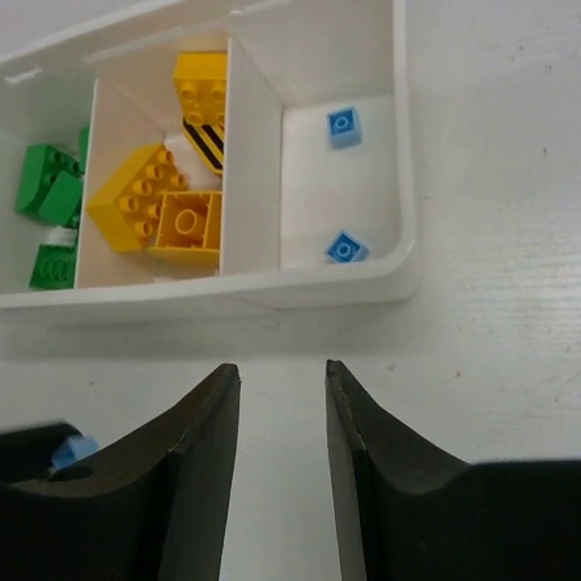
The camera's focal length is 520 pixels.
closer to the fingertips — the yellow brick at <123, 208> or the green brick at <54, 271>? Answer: yellow brick
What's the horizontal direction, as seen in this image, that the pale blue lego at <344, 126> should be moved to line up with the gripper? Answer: left
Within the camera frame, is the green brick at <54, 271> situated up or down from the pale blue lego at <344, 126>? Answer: down
